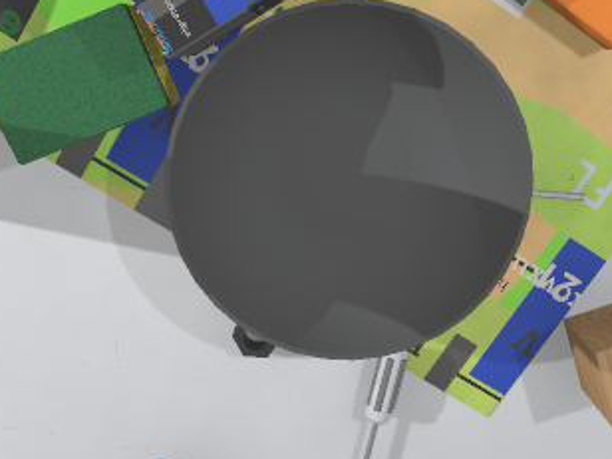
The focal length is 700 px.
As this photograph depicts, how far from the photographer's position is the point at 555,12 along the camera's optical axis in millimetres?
391

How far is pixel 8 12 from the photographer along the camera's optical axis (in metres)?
0.393

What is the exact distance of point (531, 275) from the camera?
0.432 m

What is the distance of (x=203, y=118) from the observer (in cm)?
37.3

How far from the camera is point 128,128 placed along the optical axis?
1.343ft

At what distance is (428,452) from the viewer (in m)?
0.466

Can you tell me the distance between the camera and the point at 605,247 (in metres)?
0.427

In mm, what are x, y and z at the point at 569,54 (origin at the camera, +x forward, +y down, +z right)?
(397, -102, 153)

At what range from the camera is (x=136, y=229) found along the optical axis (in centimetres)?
42.6
